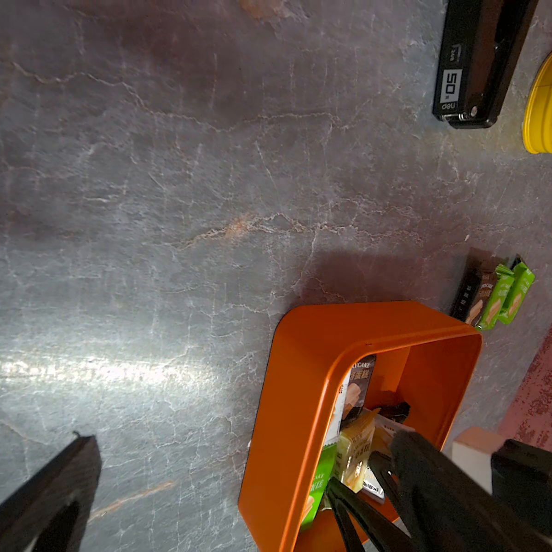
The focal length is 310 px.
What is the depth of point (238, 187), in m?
0.171
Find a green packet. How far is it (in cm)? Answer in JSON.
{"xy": [503, 273], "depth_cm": 36.9}
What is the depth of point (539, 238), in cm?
42.3
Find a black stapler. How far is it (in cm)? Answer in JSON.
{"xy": [485, 25], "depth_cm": 19.8}
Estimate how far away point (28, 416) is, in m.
0.151
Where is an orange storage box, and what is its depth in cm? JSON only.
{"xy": [390, 336], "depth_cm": 20.3}
